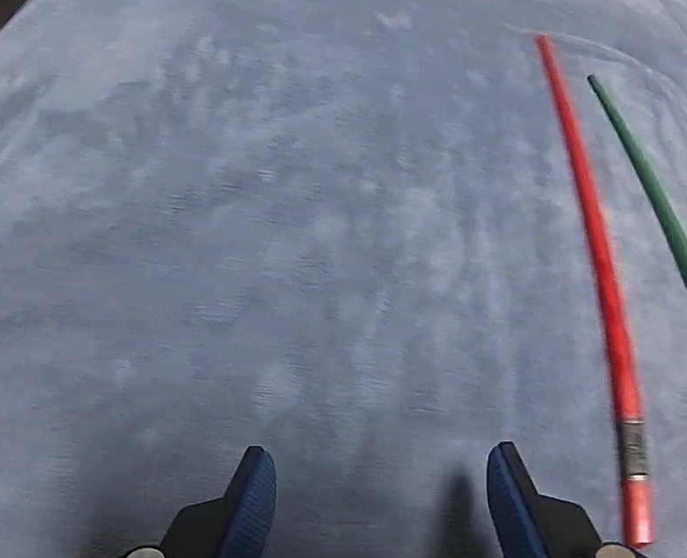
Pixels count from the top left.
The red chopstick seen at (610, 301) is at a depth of 6.7 inches.
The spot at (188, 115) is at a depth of 8.0 inches.
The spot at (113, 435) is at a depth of 5.4 inches.
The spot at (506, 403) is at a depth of 5.9 inches.
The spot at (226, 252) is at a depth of 6.7 inches.
